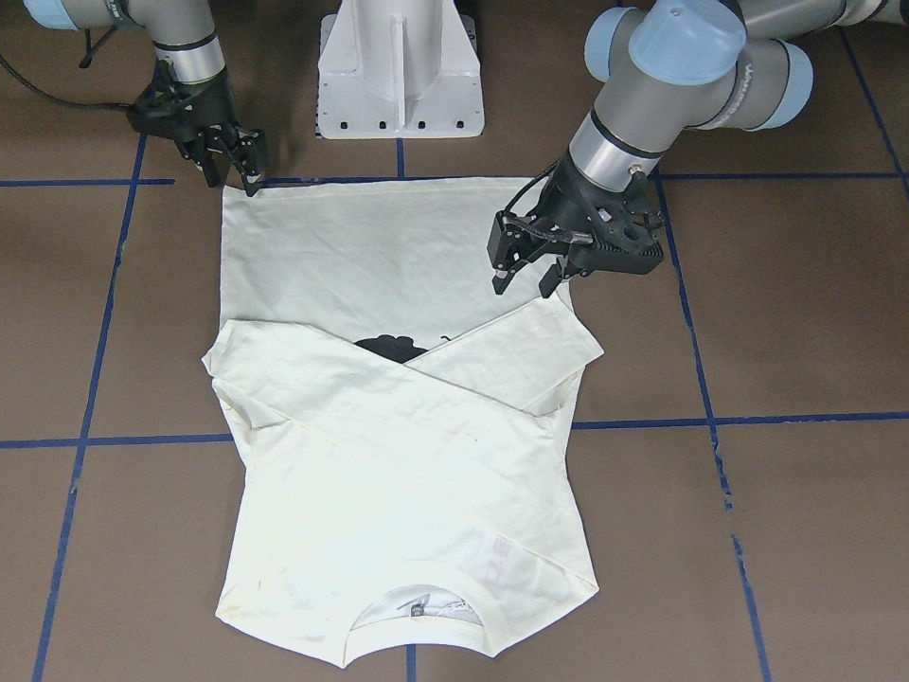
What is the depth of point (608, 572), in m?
0.775
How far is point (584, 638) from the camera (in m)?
0.745
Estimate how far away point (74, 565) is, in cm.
75.2
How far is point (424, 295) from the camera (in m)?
0.915
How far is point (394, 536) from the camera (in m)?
0.779
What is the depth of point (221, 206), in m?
0.964
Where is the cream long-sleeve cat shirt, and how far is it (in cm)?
(398, 452), 81.6 cm
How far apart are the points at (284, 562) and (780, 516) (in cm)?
60.6
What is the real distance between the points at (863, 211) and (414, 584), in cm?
87.9
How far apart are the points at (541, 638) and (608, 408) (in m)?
0.295
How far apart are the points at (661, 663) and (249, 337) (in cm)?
63.2
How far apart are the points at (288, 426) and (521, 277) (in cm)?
38.1
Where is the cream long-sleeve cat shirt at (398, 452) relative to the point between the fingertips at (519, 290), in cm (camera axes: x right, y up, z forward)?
-14.3, -19.5, 7.9
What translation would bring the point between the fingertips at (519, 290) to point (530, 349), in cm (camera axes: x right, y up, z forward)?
3.1, -6.7, 14.9
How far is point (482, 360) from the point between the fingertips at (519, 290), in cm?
16.6
